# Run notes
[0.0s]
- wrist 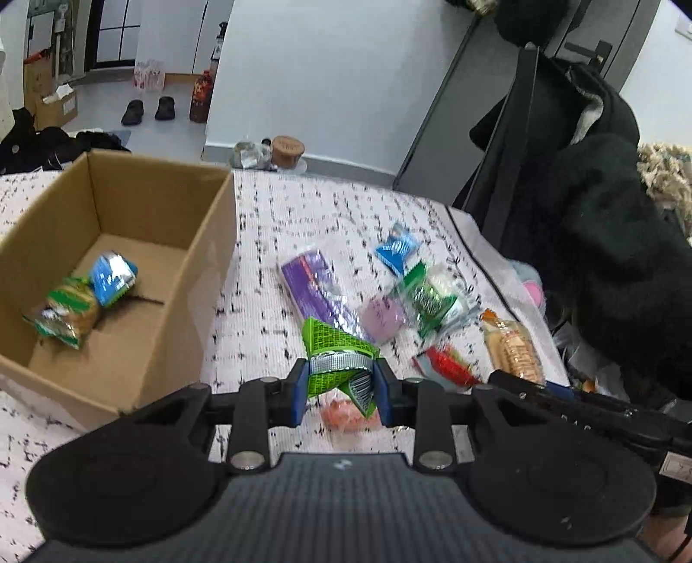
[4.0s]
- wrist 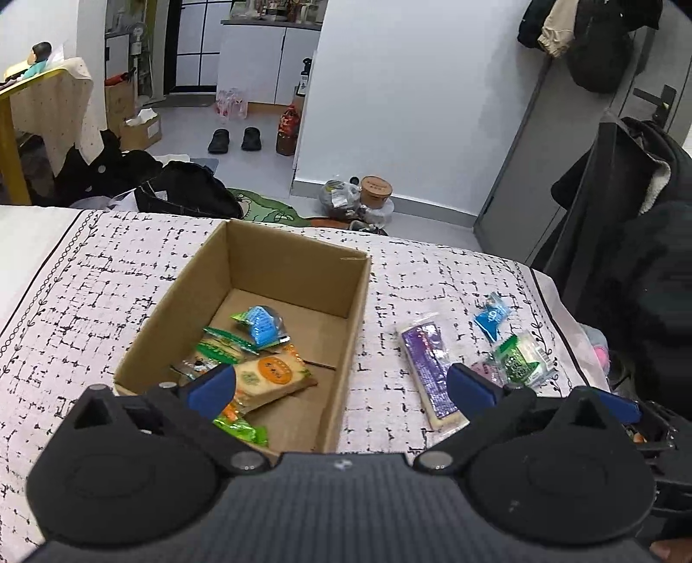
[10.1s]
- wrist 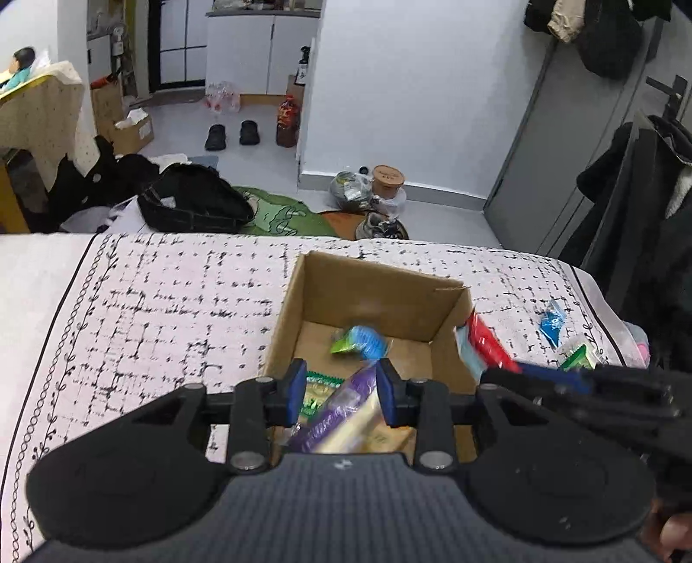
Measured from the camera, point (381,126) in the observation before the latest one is 121.8 centimetres away.
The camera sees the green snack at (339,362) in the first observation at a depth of 14.1 centimetres.
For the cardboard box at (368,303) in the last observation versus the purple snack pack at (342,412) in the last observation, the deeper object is the cardboard box.
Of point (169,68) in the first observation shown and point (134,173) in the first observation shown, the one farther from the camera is point (169,68) in the first observation shown.
